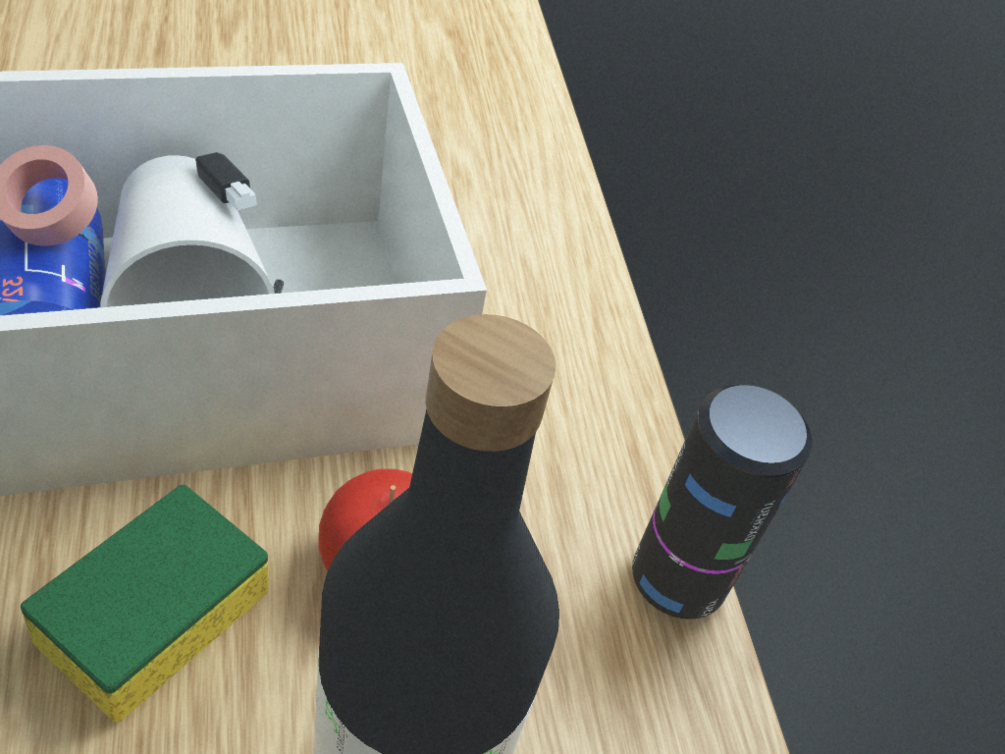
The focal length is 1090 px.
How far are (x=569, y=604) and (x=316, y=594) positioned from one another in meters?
0.131

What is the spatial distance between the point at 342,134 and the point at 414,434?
20.2cm

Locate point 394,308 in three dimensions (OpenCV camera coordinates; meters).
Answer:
(-0.053, -0.034, 0.534)

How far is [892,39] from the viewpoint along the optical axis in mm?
2856

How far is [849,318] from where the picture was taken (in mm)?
2086

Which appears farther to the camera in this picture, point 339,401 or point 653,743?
point 339,401

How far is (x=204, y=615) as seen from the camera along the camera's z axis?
499 mm

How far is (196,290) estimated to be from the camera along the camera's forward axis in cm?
65.2

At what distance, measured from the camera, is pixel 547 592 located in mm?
336

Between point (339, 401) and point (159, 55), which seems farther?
point (159, 55)

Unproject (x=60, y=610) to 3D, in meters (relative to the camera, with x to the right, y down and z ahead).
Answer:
(-0.197, 0.104, 0.485)

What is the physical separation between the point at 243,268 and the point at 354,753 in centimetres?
35.1

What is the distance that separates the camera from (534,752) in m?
0.512

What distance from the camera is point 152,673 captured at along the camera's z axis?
19.25 inches

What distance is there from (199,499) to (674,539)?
234 mm

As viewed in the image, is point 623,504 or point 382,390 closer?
point 382,390

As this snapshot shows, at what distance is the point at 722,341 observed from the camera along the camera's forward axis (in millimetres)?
1991
